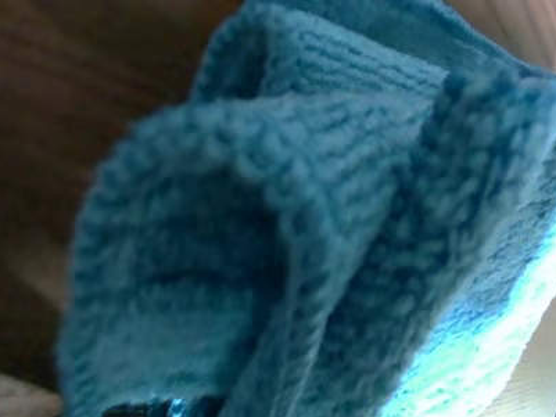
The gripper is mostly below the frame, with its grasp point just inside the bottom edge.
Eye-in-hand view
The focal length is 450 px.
How far is it from the fingertips to the fuzzy blue top cloth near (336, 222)? (in m) No need to be exact. Format: JSON
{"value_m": 0.05}
